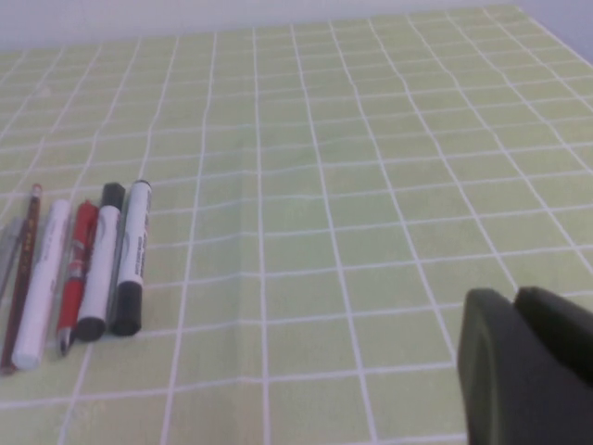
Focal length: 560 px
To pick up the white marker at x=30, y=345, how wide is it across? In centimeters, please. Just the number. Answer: 1.4
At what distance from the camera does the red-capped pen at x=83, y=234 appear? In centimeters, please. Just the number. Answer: 37.4
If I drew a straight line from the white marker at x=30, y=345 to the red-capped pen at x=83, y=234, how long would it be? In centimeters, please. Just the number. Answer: 9.7
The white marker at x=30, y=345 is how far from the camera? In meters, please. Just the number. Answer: 0.296
